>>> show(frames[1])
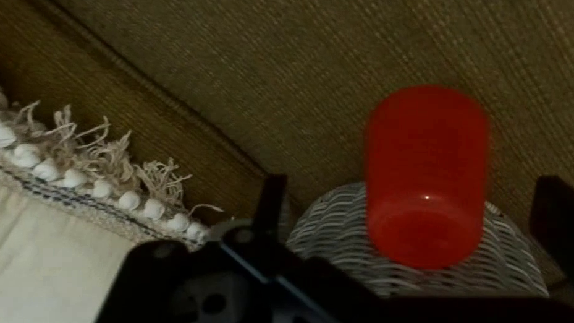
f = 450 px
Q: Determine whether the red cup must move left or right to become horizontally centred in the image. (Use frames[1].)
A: Left
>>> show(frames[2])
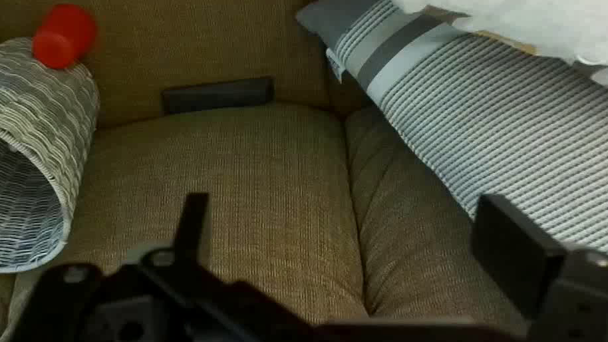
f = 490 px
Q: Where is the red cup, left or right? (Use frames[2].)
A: Left
